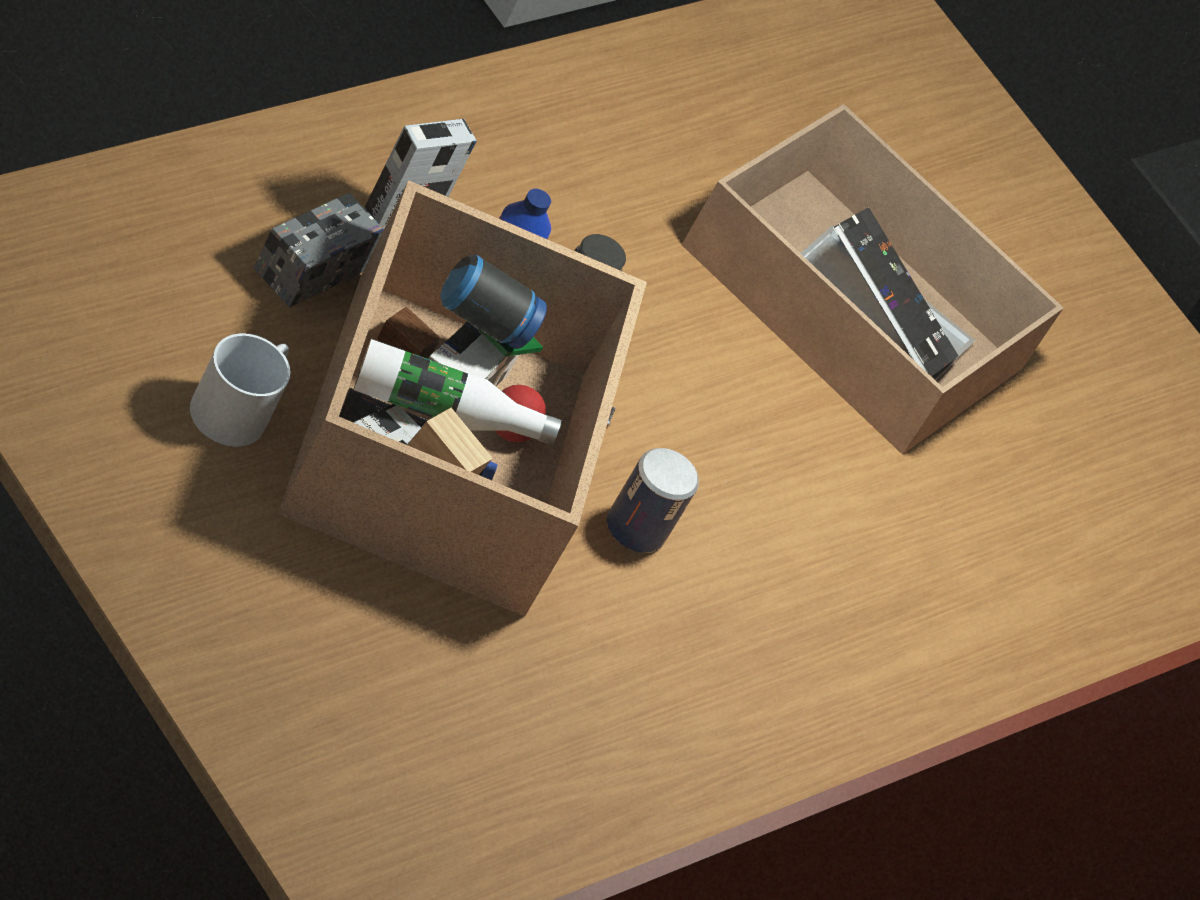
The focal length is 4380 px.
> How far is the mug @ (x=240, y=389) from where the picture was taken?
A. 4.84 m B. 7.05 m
A
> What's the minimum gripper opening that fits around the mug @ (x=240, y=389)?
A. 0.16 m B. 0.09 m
B
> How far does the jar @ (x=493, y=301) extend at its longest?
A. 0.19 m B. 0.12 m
B
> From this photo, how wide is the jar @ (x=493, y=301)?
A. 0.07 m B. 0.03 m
A
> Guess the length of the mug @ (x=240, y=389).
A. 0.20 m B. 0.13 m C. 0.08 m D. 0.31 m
B
